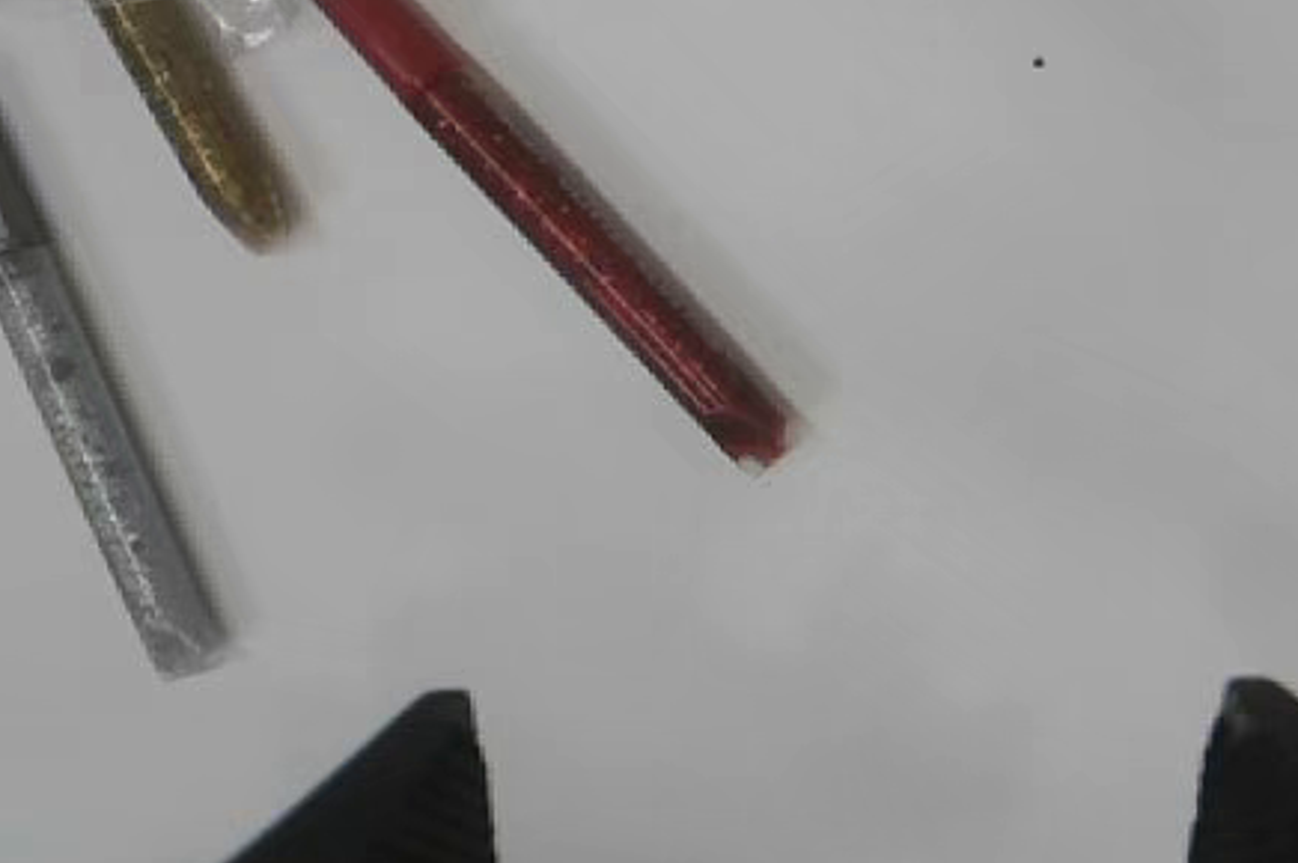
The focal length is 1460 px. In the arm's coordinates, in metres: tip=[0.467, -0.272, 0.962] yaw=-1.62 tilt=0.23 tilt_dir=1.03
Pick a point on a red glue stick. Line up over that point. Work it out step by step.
Red glue stick: pixel (549, 206)
Where the gripper would land: (994, 278)
Gap right in the image: about -0.085 m
Gap up in the image: about 0.012 m
Image right, in the arm's axes = (cos(yaw), sin(yaw)) = (cos(-1.62), sin(-1.62)) = (-0.049, -0.999)
Image up, in the arm's axes = (-sin(yaw), cos(yaw)) = (0.999, -0.049)
Move = gap right * image right + gap up * image up = -0.085 * (-0.049, -0.999) + 0.012 * (0.999, -0.049) = (0.016, 0.084) m
New position = tip + move = (0.467, -0.272) + (0.016, 0.084) = (0.483, -0.188) m
Distance to move = sqrt(0.016^2 + 0.084^2) = 0.086 m
Lined up before the move (within 0.02 m)? 0.086 >= 0.02, so no
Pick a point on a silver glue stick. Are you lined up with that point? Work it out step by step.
Silver glue stick: pixel (72, 388)
Where the gripper would land: (994, 278)
Gap right in the image: about -0.192 m
Gap up in the image: about -0.029 m
Image right, in the arm's axes = (cos(yaw), sin(yaw)) = (cos(-1.62), sin(-1.62)) = (-0.049, -0.999)
Image up, in the arm's axes = (-sin(yaw), cos(yaw)) = (0.999, -0.049)
Move = gap right * image right + gap up * image up = -0.192 * (-0.049, -0.999) + (-0.029) * (0.999, -0.049) = (-0.020, 0.193) m
New position = tip + move = (0.467, -0.272) + (-0.020, 0.193) = (0.447, -0.079) m
Distance to move = sqrt((-0.020)^2 + 0.193^2) = 0.194 m
Lined up (within 0.02 m)? 0.194 >= 0.02, so no
